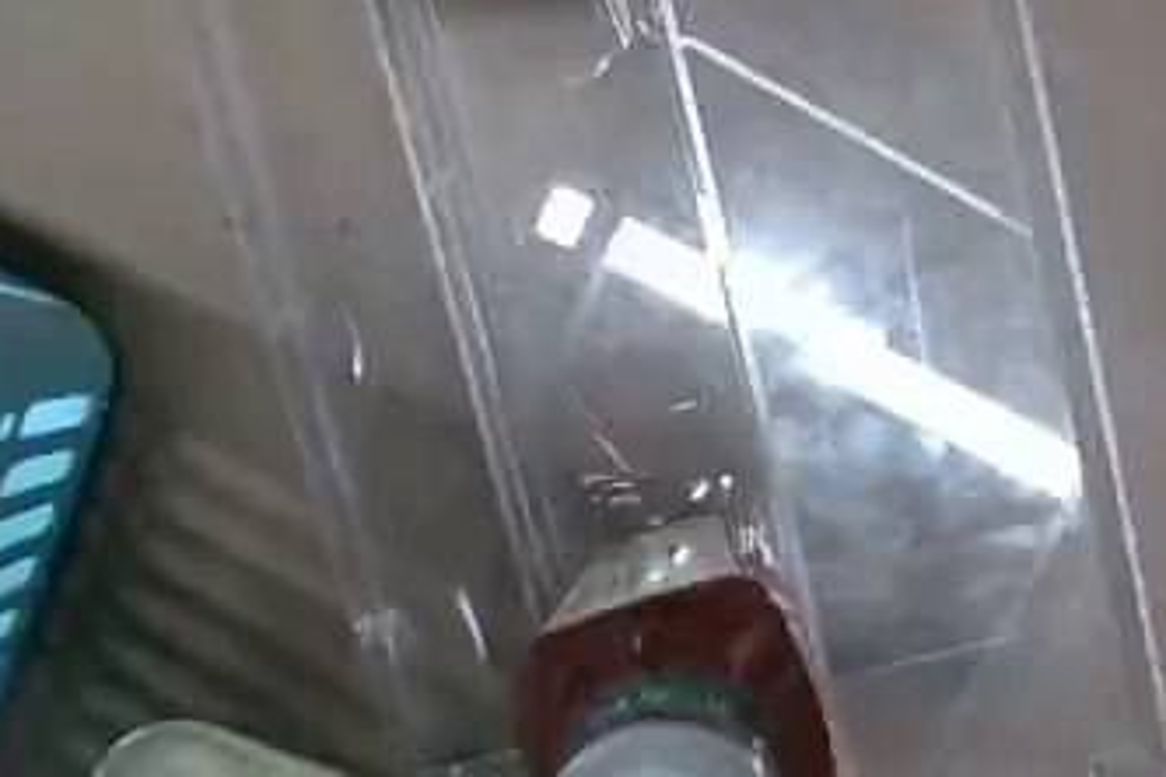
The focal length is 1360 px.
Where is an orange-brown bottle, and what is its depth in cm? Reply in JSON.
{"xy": [670, 712], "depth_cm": 22.7}
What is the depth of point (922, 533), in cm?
47.5
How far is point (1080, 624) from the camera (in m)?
0.481
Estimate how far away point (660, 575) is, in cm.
29.6
